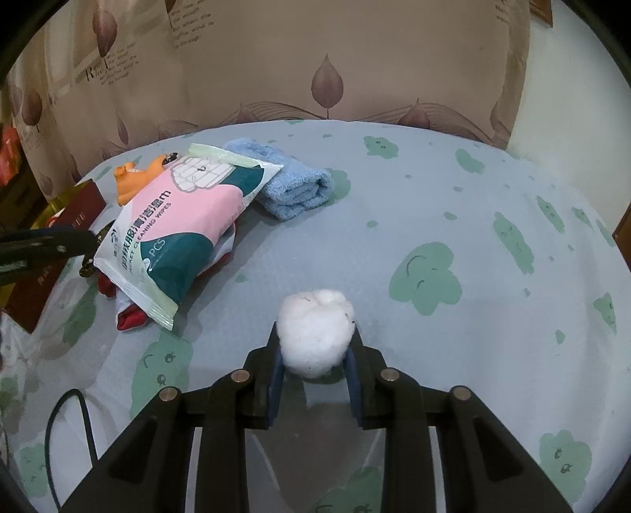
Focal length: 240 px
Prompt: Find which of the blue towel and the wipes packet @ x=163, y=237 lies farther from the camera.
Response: blue towel

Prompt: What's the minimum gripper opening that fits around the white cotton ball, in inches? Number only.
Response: 1.3

